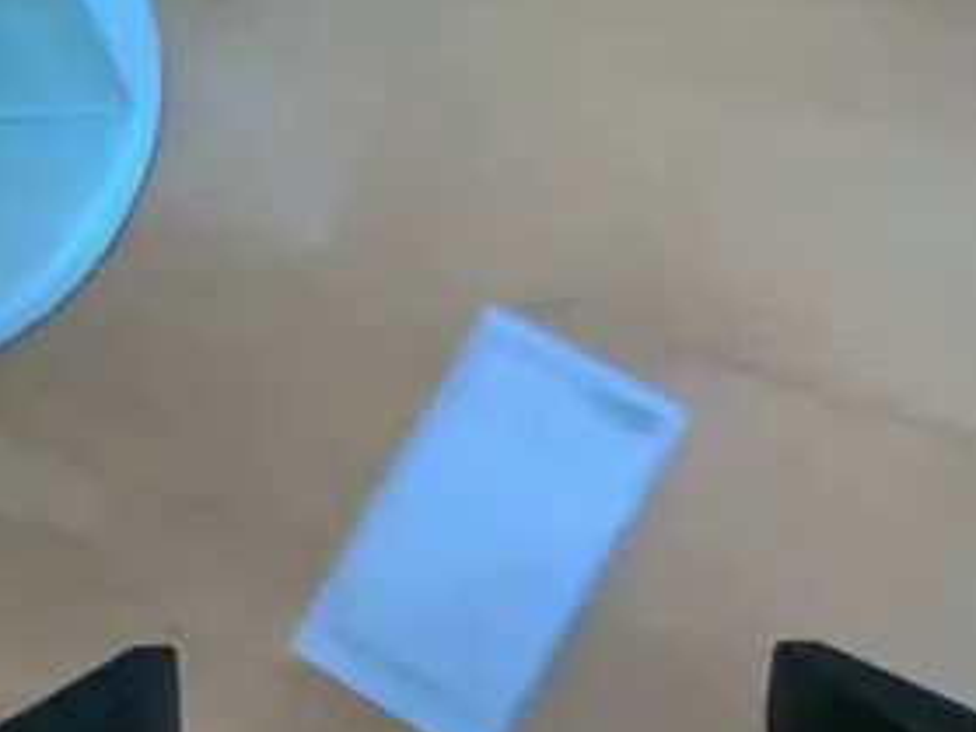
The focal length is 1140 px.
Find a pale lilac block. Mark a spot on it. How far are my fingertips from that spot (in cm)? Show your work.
Where the fingertips would meet: at (489, 697), depth ≈ 10.9 cm
Pale lilac block: at (488, 534), depth ≈ 17.3 cm
Forward = object depth - fingertip depth = 17.3 - 10.9 = 6.4 cm
Right of the fingertips ≈ 0.6 cm
Down from the fingertips ≈ -1.4 cm
Total distance = √(forward² + right² + down²) = √(6.4² + 0.6² + (-1.4)²) = 6.6 cm
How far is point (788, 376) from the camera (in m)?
0.186
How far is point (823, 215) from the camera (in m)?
0.188
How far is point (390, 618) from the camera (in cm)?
17.3
